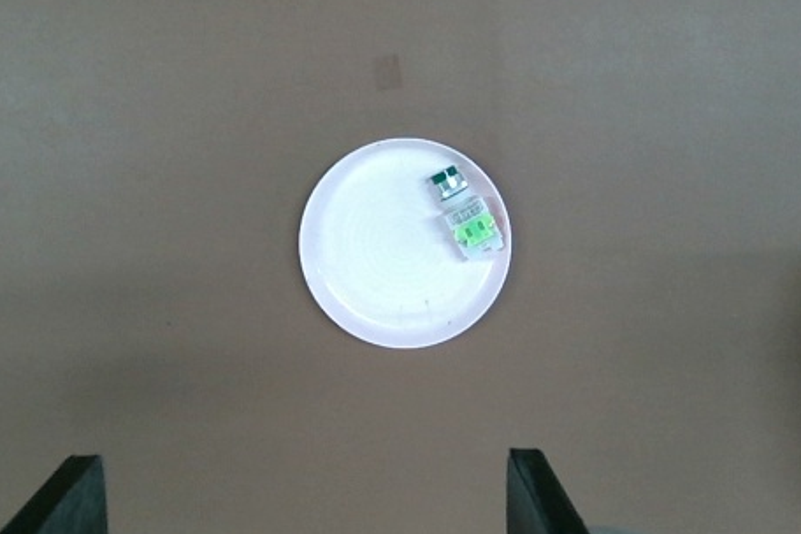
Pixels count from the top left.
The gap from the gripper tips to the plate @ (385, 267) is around 44 cm.
